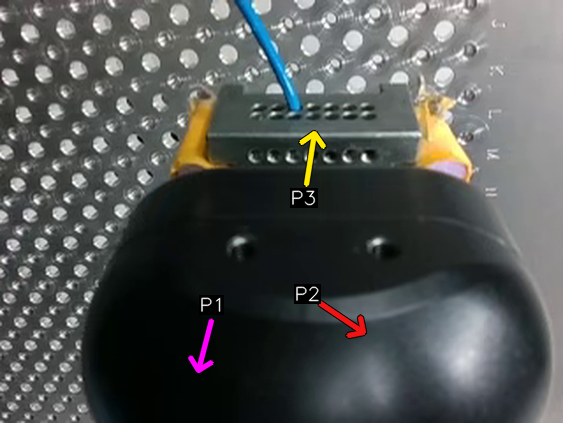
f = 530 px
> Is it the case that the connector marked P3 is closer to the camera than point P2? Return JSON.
{"value": false}
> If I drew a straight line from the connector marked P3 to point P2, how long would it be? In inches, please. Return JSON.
{"value_in": 2.9}
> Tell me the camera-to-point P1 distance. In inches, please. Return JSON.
{"value_in": 3.2}
